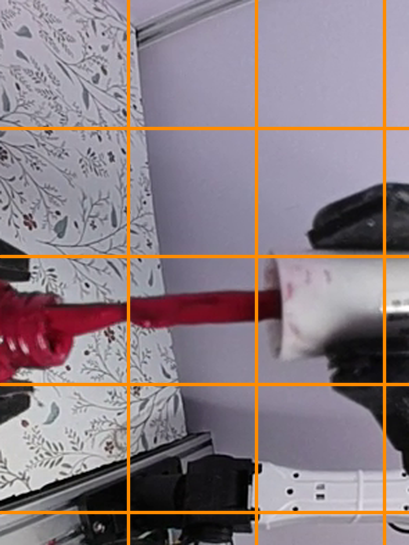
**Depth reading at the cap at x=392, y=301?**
about 6.1 centimetres

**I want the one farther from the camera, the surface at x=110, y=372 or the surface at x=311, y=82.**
the surface at x=311, y=82

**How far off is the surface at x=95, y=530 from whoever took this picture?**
about 40.6 centimetres

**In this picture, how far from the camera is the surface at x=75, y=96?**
about 58.3 centimetres

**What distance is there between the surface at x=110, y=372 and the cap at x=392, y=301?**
about 49.1 centimetres

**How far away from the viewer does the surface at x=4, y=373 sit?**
about 7.4 centimetres

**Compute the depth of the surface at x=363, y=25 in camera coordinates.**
about 67.2 centimetres

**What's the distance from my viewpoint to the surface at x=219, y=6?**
about 77.9 centimetres

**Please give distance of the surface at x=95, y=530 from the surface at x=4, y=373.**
about 41.2 centimetres

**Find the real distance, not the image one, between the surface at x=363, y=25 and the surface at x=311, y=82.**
about 13.8 centimetres

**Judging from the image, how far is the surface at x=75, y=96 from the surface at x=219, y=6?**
about 37.5 centimetres

